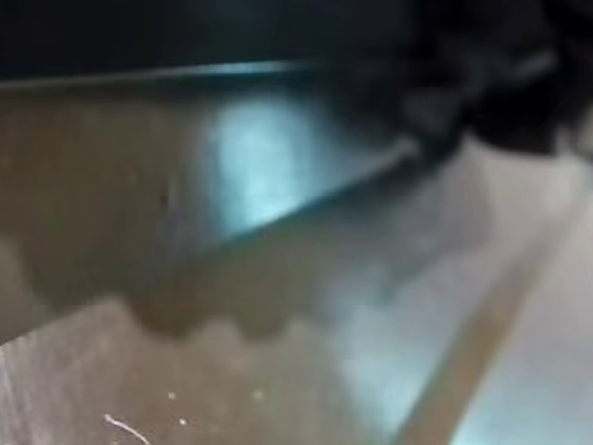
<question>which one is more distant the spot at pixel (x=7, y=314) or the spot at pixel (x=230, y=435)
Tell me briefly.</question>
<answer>The spot at pixel (x=230, y=435) sits farther back.</answer>
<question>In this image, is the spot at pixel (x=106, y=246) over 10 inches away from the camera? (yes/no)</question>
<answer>no</answer>
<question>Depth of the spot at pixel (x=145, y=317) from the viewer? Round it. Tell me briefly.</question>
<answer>Around 5 inches.</answer>
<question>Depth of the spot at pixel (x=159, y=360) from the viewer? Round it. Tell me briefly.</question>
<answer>Close to 5 inches.</answer>
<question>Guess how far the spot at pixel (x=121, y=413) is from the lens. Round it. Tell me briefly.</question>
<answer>Approximately 5 inches.</answer>
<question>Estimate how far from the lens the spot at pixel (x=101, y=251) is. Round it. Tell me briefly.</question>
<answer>Its depth is about 5 inches.</answer>
